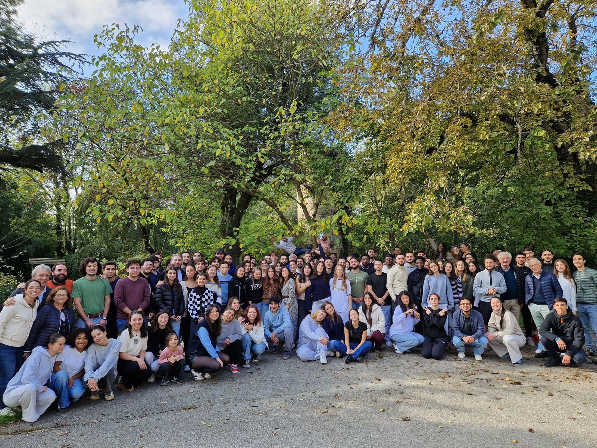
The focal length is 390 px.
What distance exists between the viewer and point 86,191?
7.82 meters

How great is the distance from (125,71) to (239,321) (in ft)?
21.3

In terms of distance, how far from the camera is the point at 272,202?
10867mm

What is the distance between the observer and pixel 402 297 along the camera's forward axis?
750cm

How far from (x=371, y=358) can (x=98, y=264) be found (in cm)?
485

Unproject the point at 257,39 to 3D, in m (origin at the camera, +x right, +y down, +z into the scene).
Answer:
(-1.12, -5.01, 10.55)

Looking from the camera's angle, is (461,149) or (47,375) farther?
(461,149)

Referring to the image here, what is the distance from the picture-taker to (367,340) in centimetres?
693

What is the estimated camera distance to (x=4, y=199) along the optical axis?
14.2 meters

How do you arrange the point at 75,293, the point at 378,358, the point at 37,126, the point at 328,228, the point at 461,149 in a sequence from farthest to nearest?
the point at 37,126
the point at 328,228
the point at 461,149
the point at 378,358
the point at 75,293

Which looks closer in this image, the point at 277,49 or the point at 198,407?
the point at 198,407

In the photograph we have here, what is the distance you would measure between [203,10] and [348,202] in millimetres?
6224

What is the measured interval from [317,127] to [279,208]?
2770 millimetres

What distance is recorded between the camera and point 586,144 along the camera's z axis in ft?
24.2

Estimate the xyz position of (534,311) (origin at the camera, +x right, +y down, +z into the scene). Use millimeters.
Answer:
(4448, 1654, 7289)

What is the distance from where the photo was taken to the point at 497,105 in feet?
27.0

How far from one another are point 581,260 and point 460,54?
14.8 feet

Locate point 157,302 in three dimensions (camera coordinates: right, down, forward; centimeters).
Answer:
(-231, 128, 632)

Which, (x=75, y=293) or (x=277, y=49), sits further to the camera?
(x=277, y=49)

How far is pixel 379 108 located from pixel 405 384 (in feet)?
22.2

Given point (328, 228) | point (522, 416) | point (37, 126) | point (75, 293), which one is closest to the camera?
point (522, 416)

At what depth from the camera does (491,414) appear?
4.39 metres

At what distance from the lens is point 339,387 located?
5.33 m
